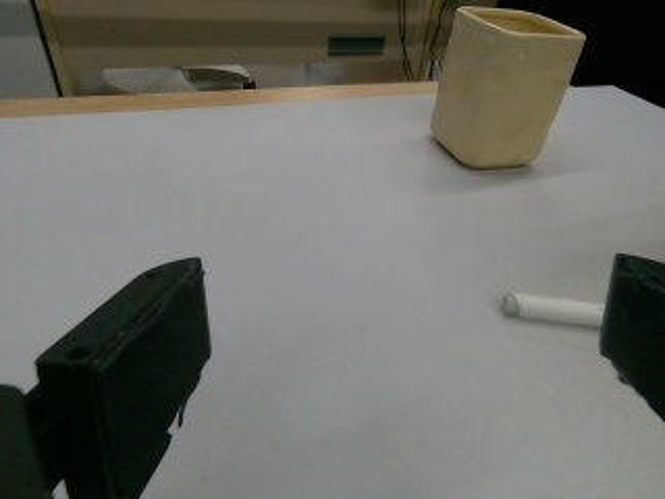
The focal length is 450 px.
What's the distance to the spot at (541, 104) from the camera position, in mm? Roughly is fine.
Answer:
338 mm.
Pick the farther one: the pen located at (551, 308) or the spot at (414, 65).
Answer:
The spot at (414, 65).
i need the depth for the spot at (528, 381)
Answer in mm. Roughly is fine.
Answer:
205 mm.
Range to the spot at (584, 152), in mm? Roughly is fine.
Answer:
426 mm.
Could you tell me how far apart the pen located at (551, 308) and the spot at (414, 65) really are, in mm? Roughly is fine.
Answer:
1624 mm.
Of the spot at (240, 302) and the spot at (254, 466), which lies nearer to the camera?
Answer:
The spot at (254, 466).
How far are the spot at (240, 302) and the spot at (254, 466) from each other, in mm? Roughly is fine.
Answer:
85 mm.
